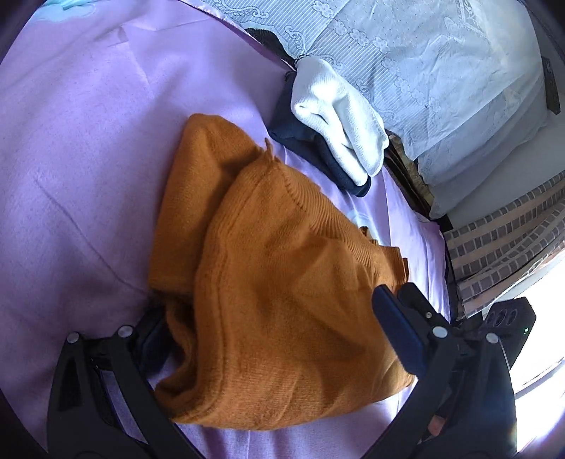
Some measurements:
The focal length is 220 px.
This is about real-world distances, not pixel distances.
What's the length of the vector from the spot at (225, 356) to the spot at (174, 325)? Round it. 3 cm
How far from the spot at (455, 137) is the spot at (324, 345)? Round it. 76 cm
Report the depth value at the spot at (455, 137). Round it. 50 cm
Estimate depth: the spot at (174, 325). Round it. 7 cm
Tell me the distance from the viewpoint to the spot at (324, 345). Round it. 11 cm
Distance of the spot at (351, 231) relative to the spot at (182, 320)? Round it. 17 cm
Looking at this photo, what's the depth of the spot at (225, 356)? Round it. 6 cm
